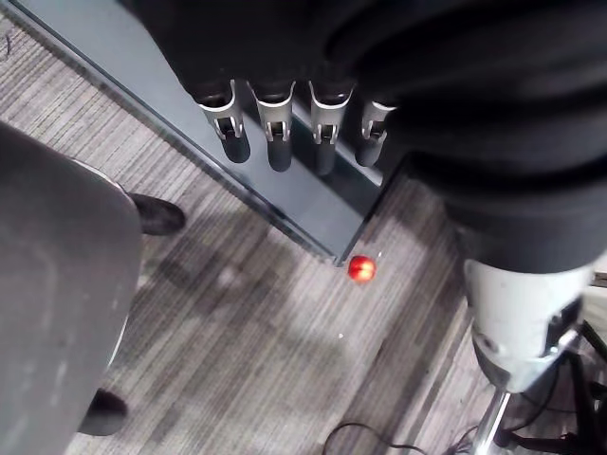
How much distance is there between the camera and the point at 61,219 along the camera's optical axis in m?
0.151

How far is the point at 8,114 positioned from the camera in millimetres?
468

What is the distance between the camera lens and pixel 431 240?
78.5 cm

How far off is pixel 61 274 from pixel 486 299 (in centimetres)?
19.6

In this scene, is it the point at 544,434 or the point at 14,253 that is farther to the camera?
the point at 544,434

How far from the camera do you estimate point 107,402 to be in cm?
51.7

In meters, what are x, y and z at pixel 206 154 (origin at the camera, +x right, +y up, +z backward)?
(-0.164, 0.127, -0.446)

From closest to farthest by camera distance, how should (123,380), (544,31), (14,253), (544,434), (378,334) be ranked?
(544,31) < (14,253) < (123,380) < (378,334) < (544,434)

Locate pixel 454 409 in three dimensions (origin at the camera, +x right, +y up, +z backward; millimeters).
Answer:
(390, -476, -810)

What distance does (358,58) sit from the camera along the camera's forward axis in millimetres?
62

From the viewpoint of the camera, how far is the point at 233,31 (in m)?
0.067

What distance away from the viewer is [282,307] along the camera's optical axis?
2.101 ft

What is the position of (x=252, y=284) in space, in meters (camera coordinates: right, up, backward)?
(-0.129, -0.102, -0.618)

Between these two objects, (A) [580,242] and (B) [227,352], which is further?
(B) [227,352]

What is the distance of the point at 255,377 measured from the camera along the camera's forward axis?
0.618 metres

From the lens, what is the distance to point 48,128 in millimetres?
490

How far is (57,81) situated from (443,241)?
0.894 meters

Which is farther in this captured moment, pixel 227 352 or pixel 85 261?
pixel 227 352

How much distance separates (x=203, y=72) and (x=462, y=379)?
3.178 ft

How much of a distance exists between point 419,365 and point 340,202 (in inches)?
20.34

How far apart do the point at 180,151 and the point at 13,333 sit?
0.507 meters

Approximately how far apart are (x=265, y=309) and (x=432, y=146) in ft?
1.975

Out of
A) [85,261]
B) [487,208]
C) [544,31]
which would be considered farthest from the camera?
[85,261]
